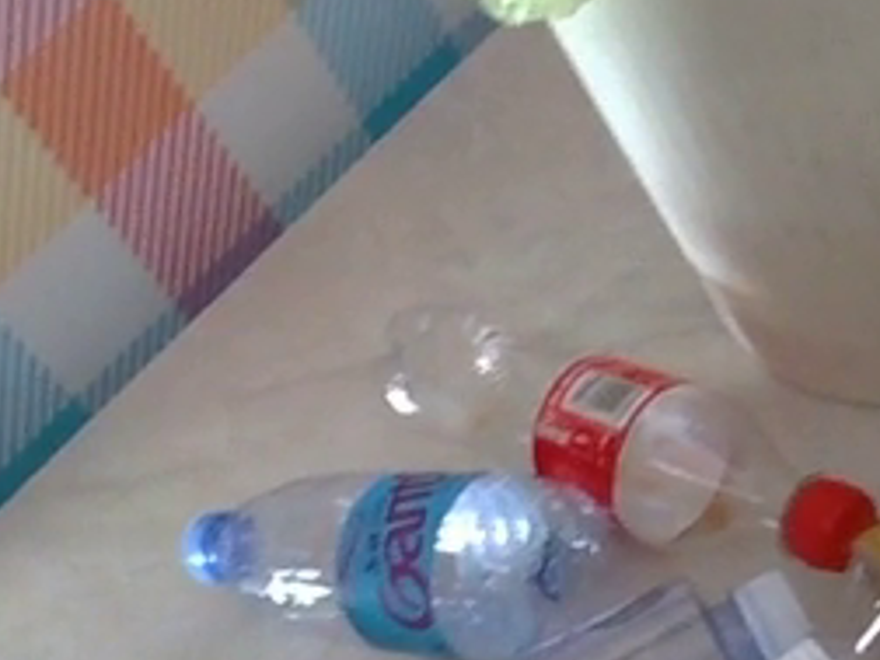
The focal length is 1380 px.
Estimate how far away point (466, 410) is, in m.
0.617
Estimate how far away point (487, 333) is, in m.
0.607
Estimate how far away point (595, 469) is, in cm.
49.9
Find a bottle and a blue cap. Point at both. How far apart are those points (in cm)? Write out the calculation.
Bottle: pixel (661, 448), depth ≈ 49.6 cm
Blue cap: pixel (221, 536), depth ≈ 59.7 cm
Offset across the image ≈ 17.6 cm
Depth offset = 59.7 - 49.6 = 10.1 cm
Total distance = √(offset across the image² + depth offset²) = √(17.6² + 10.1²) = 20.3 cm
